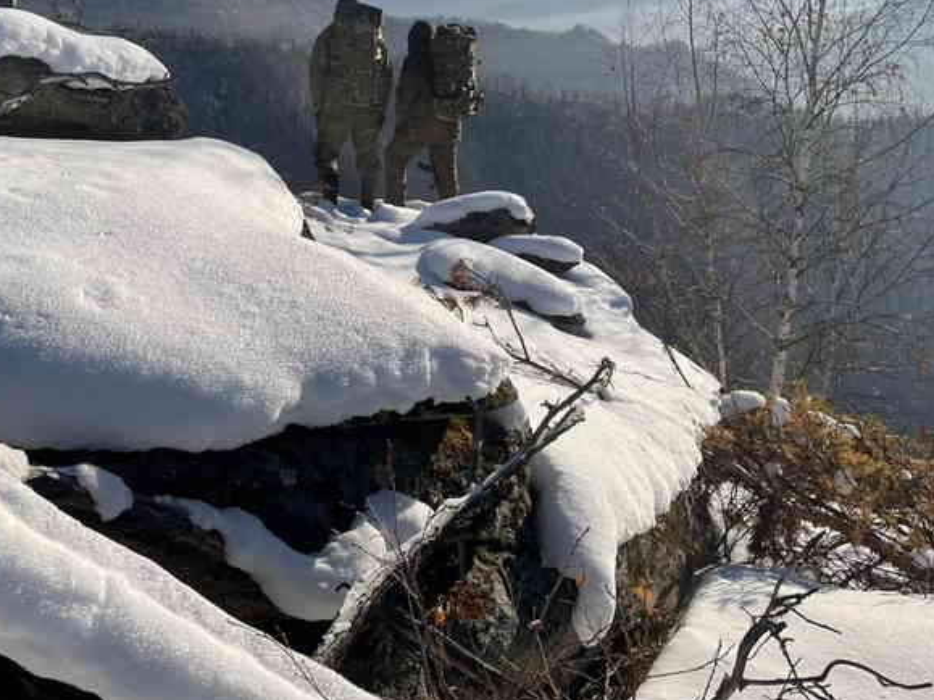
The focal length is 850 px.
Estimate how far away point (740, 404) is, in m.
5.488
